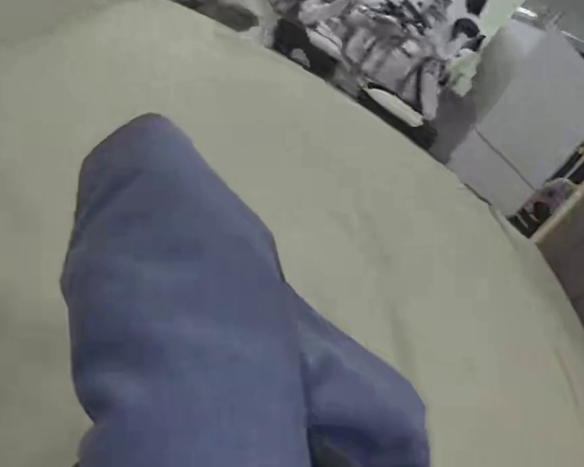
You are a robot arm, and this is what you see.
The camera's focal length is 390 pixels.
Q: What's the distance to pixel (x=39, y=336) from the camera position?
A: 14.8 centimetres.
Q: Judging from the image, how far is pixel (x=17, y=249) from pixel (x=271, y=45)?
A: 379.1 centimetres.
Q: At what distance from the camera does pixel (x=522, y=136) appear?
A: 304.7 centimetres.
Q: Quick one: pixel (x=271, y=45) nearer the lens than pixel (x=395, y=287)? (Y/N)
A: N.
